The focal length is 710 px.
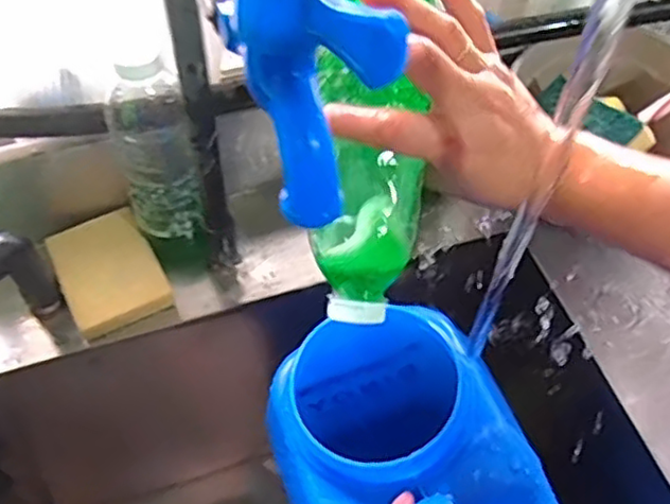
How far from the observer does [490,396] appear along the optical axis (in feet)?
1.500

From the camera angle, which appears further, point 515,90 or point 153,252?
point 153,252

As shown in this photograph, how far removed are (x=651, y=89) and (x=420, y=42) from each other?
388 millimetres

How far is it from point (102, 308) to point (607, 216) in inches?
15.07

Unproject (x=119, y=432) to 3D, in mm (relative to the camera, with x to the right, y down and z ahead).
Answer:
(-276, 231, 906)

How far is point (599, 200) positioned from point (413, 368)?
26.4 cm

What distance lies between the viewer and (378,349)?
55.6cm

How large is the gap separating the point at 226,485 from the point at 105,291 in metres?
0.374

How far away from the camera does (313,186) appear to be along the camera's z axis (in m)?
0.228

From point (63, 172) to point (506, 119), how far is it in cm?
37.2

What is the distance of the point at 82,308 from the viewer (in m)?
0.561

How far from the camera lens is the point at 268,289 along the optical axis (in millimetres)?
605

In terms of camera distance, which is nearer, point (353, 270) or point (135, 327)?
point (353, 270)

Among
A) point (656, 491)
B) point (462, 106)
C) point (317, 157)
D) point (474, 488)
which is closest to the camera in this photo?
point (317, 157)

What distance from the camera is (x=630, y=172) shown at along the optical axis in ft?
1.243

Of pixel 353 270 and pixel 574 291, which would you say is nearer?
pixel 353 270

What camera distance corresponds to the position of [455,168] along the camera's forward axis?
371 millimetres

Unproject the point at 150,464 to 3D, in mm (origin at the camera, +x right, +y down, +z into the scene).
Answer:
(-236, 270, 902)

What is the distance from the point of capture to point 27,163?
1.808 feet

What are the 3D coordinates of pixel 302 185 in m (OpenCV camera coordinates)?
(-0.010, -0.021, 0.227)

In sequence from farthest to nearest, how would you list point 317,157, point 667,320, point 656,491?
point 667,320 → point 656,491 → point 317,157

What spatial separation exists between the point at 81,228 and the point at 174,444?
400 millimetres

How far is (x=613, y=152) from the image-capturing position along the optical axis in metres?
0.398
